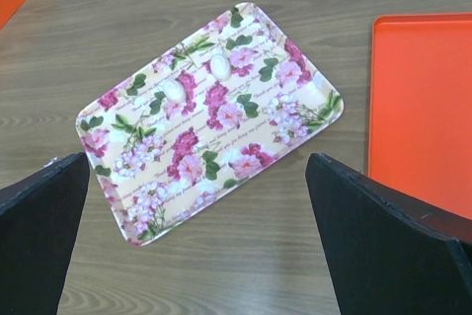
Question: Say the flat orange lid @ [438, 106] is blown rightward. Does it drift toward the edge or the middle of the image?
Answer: the edge

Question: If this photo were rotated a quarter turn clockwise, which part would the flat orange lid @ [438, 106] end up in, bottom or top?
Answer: bottom

